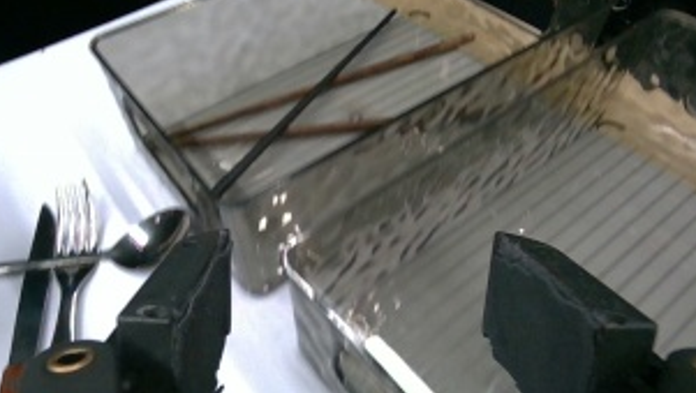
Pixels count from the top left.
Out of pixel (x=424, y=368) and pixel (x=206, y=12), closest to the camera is pixel (x=424, y=368).
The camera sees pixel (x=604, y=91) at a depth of 31 cm.
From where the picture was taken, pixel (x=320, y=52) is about 39 cm away.
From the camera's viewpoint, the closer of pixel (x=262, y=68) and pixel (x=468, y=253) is pixel (x=468, y=253).
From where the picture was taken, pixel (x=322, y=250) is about 20 cm away.
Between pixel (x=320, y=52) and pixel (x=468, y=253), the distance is 20 cm.
